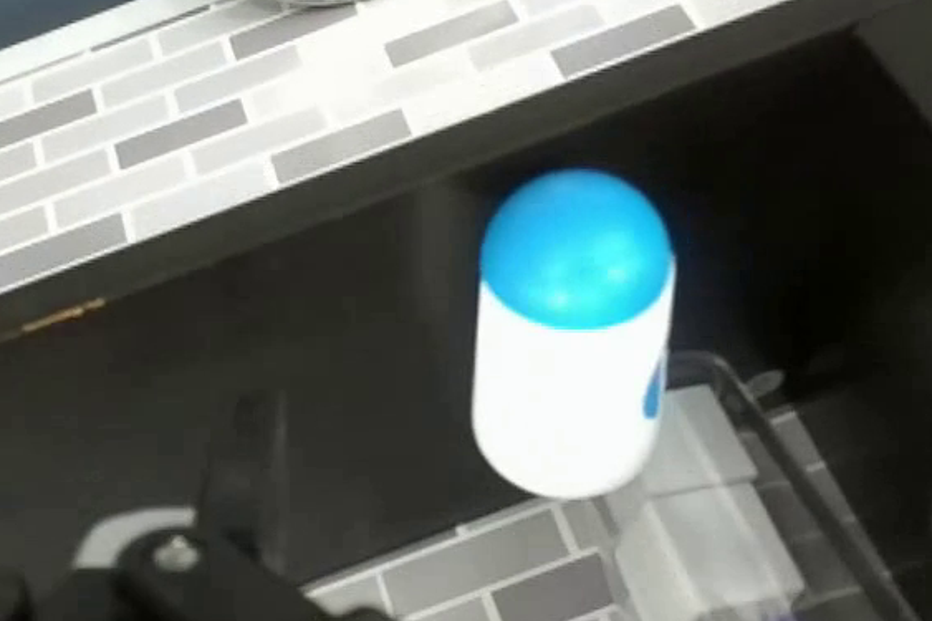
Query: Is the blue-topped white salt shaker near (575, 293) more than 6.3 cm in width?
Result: No
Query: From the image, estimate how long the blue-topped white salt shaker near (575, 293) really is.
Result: 54 mm
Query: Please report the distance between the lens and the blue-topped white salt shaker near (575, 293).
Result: 172 mm
